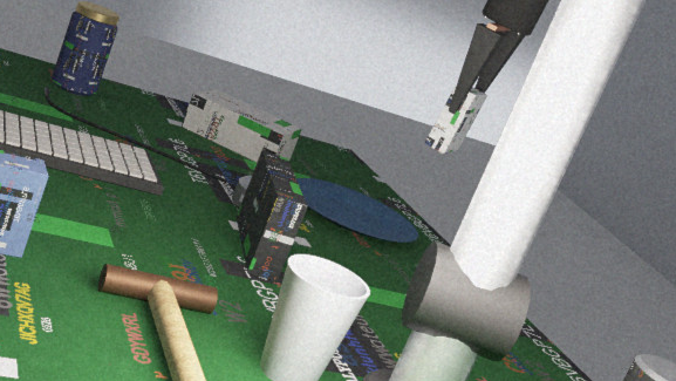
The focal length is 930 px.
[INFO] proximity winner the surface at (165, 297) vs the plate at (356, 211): The surface at (165, 297).
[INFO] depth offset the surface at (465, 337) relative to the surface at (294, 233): -256 millimetres.
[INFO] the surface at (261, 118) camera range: 1502 millimetres.
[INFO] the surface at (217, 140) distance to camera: 1486 millimetres.
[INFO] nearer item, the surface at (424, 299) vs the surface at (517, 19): The surface at (424, 299).
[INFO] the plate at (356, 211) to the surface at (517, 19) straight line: 454 millimetres.
